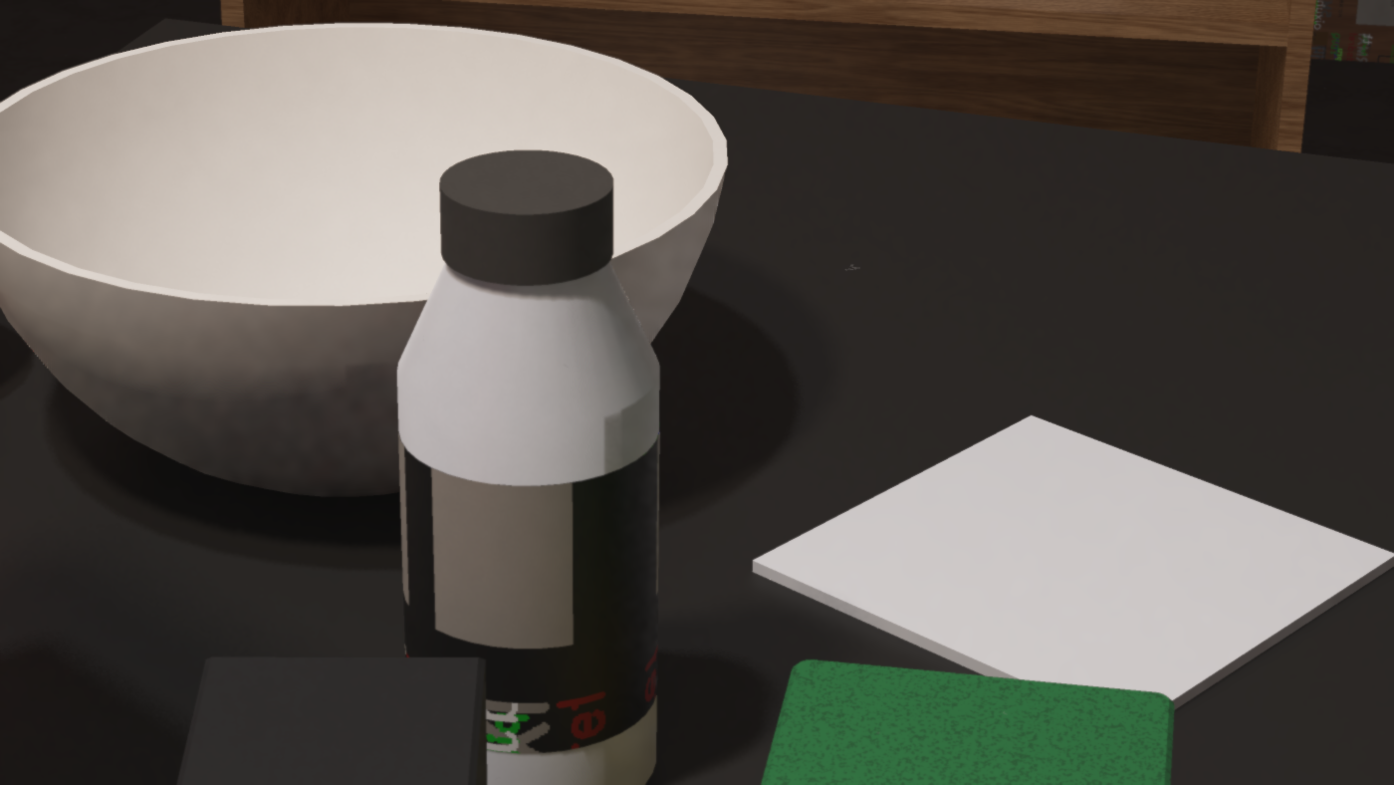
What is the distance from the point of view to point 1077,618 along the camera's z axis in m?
0.639

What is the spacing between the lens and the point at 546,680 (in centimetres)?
56.1

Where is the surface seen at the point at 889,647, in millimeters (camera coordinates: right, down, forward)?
(38, 51, 633)

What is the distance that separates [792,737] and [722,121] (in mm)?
382

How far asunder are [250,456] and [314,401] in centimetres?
2.8

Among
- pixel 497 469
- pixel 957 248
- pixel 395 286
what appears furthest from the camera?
pixel 957 248

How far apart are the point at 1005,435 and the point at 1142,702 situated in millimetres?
166

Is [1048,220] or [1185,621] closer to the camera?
[1185,621]

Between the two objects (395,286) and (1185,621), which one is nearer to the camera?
(1185,621)

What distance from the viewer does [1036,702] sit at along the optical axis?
0.553m

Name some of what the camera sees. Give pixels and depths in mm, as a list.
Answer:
- tile (1075, 566): 659 mm

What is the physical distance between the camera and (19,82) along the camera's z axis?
366.1 centimetres

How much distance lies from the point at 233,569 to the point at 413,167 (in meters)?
0.146

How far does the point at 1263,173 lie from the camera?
86.8cm

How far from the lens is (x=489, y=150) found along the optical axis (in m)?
0.766

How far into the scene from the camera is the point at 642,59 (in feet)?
6.566

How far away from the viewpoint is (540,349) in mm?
539

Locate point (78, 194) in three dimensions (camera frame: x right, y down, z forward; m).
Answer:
(-0.143, -0.046, 0.734)
